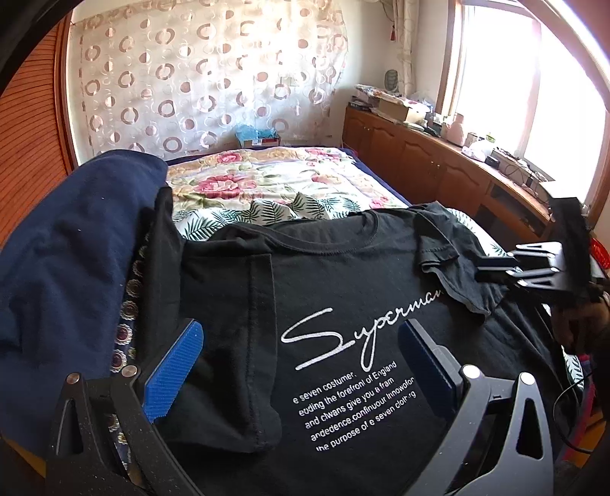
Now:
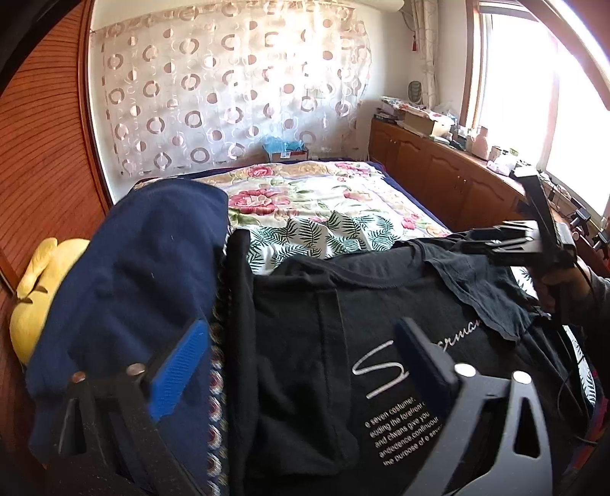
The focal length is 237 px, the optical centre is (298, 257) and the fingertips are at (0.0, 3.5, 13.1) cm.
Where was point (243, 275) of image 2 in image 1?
[160, 229]
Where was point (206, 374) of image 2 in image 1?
[111, 323]
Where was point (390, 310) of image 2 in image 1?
[331, 276]
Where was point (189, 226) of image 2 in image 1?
[120, 188]
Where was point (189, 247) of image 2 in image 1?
[115, 205]
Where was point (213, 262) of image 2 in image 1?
[136, 219]
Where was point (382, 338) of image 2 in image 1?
[318, 305]
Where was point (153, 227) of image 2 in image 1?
[87, 190]
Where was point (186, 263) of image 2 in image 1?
[109, 219]
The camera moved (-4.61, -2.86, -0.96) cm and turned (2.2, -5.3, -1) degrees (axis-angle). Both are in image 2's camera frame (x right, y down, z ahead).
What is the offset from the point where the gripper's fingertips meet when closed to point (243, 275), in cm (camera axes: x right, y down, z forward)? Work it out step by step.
Match in image 1: (160, 229)
Lens distortion: too large to triangulate
Depth by eye ≈ 17.3 cm
Right of the camera = (x − centre x) × depth ÷ focal length = (243 − 298) × 17.3 ÷ 237 = -4.0 cm
Down from the camera = (y − centre y) × depth ÷ focal length = (275 − 257) × 17.3 ÷ 237 = 1.3 cm
Offset = (right, down, depth) − fingertips = (-4.0, 1.3, 17.3) − (0.0, 3.5, 13.1) = (-4.0, -2.2, 4.2) cm
Between the fingers? no
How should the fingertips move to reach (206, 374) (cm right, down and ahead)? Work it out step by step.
Match in image 1: (111, 323)
Lens distortion: too large to triangulate
Depth by eye ≈ 12.0 cm
Right of the camera ≈ -5.5 cm
Down from the camera ≈ 6.9 cm
Offset = (right, down, depth) − fingertips = (-5.5, 6.9, 12.0) − (0.0, 3.5, 13.1) = (-5.5, 3.4, -1.1) cm
Between the fingers? no
